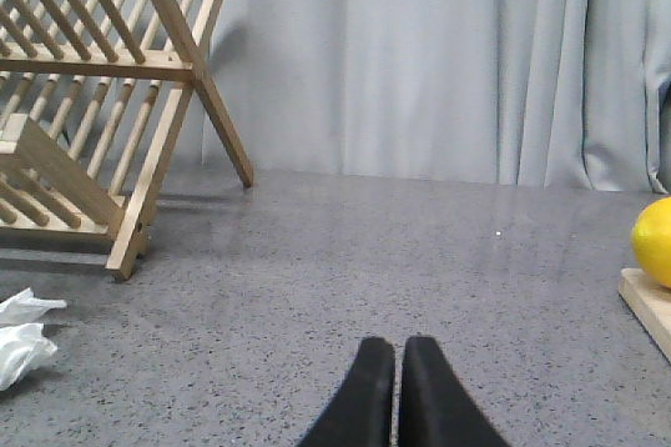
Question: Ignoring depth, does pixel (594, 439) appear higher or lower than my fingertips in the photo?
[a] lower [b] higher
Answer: a

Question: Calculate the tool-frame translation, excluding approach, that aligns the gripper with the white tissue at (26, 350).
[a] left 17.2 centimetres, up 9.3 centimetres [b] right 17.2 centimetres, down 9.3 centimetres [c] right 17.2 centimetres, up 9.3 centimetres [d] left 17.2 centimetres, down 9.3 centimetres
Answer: d

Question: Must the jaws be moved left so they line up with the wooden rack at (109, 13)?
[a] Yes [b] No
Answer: a

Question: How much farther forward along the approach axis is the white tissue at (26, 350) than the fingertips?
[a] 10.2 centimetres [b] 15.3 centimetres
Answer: b

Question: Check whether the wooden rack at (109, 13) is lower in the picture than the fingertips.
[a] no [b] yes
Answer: a

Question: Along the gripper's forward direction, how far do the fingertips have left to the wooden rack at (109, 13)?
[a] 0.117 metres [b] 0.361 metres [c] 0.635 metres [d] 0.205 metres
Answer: b

